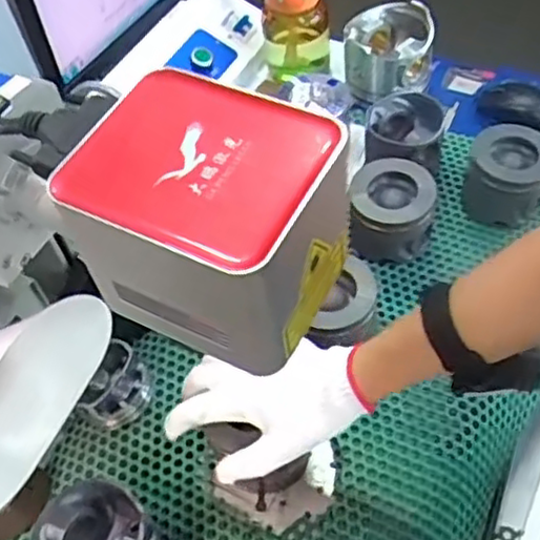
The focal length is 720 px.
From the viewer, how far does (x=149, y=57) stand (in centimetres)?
115.2

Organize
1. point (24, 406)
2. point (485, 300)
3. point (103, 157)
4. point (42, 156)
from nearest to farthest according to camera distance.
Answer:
point (103, 157), point (42, 156), point (485, 300), point (24, 406)

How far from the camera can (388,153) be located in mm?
800

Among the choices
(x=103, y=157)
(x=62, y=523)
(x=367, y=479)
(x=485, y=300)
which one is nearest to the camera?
(x=103, y=157)

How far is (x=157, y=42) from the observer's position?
1.14m

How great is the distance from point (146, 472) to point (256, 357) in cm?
34.9

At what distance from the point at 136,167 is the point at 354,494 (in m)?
0.42

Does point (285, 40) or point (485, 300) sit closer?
point (485, 300)

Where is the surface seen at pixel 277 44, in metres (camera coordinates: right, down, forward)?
(0.011, -0.316, 1.001)

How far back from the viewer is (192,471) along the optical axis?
67.4 cm

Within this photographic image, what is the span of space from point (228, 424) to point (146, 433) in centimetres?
15.0

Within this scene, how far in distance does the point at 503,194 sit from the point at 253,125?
0.50 metres

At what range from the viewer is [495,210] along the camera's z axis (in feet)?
2.60

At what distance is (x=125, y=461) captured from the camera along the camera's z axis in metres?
0.68

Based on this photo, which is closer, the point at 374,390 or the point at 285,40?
the point at 374,390

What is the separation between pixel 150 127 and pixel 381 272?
1.556 ft

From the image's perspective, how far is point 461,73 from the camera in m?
1.01

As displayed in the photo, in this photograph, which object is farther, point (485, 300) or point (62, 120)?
point (485, 300)

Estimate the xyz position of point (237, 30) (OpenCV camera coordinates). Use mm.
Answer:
(-47, -349, 1042)

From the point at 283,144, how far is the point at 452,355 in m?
0.24

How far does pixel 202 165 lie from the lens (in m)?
0.34

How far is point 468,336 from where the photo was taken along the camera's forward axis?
0.48m

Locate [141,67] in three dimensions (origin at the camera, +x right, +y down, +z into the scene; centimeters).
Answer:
(-20.8, -32.7, 116.0)
